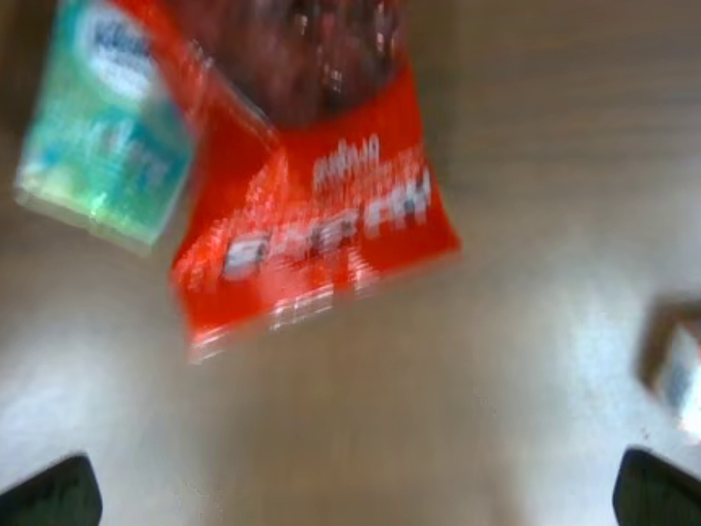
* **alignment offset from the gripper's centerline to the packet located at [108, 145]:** Left by 86 millimeters, up by 39 millimeters
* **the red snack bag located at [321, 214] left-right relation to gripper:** Left
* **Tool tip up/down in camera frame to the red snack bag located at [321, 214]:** Up
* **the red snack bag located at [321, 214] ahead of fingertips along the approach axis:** 104 millimeters
